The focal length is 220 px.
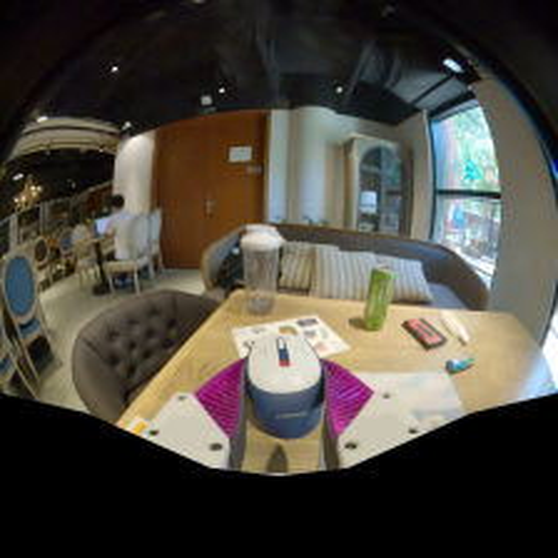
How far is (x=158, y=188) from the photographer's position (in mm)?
2918

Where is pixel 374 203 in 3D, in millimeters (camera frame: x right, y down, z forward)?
(1171, -929, 2386)

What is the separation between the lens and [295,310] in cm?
58.3

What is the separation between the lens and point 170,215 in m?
3.03

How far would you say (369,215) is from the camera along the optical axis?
2442mm

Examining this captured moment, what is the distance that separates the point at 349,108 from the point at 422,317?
329.1 centimetres

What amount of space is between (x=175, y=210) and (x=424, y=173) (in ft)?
11.71

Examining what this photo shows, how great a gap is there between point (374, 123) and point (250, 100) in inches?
75.79

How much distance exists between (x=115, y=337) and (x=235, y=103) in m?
3.48

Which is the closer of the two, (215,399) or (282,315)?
(215,399)

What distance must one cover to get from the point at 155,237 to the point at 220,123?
2002 millimetres

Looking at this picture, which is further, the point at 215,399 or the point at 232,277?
the point at 232,277

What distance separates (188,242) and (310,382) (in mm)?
3407

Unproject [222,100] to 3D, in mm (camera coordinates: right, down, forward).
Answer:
(-887, -2785, 2449)

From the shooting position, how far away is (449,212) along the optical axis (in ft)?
5.81

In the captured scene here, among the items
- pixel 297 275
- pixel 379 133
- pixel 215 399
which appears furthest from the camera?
pixel 379 133

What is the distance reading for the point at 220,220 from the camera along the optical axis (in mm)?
3044

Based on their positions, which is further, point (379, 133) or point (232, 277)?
point (379, 133)

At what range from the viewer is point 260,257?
496 mm

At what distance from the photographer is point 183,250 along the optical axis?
3.18m

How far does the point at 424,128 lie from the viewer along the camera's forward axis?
5.761ft

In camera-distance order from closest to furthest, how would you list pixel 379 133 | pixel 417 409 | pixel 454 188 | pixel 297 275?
pixel 417 409 → pixel 297 275 → pixel 454 188 → pixel 379 133

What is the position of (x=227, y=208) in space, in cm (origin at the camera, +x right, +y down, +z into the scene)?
(-74.8, -102.5, 299.3)
